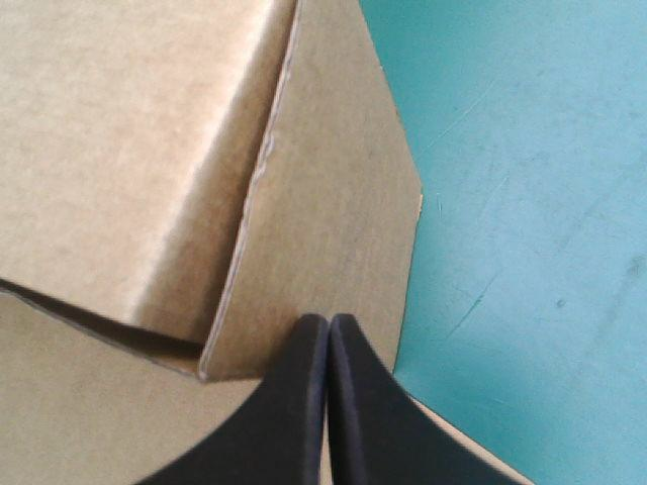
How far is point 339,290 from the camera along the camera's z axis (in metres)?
0.150

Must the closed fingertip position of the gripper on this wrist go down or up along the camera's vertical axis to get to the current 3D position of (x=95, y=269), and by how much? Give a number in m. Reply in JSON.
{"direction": "up", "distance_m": 0.024}

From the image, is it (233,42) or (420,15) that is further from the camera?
(420,15)

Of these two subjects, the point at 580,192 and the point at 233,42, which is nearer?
the point at 233,42

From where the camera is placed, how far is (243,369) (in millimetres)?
103

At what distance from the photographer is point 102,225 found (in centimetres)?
8.9

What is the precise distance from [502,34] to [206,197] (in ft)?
0.808

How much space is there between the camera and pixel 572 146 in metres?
0.256

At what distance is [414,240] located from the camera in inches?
10.47

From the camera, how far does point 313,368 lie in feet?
0.301

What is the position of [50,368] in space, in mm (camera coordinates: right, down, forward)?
(-169, 93, 312)

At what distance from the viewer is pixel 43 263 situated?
8.9 centimetres

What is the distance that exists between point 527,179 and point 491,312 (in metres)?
0.071

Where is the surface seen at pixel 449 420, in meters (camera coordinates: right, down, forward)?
(0.061, 0.097, 0.242)

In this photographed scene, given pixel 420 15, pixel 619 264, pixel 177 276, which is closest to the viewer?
pixel 177 276

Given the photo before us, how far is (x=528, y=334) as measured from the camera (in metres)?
0.241

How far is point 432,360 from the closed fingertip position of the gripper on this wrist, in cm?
14.4

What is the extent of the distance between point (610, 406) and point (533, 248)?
7.7 centimetres

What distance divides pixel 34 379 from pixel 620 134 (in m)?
0.362

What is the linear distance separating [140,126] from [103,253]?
25 millimetres

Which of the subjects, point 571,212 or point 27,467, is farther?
point 27,467

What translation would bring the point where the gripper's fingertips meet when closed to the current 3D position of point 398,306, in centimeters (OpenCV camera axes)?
(3.5, 1.0, 11.8)

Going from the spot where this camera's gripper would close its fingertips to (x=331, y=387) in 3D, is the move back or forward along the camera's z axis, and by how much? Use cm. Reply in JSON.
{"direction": "back", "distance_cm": 2.3}

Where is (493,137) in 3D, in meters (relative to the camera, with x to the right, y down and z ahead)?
(0.092, -0.043, 0.269)

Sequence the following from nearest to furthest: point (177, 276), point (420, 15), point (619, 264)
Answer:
point (177, 276), point (619, 264), point (420, 15)

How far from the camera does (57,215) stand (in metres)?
0.092

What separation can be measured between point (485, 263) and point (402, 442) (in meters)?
0.198
